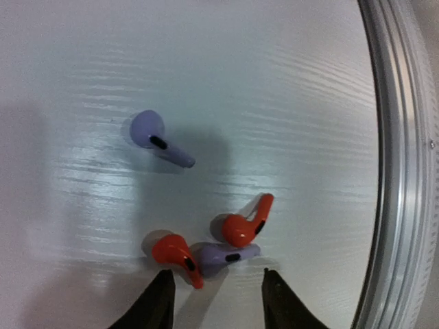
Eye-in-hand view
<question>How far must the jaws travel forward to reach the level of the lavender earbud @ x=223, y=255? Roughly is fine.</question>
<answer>Around 0.01 meters to go.</answer>
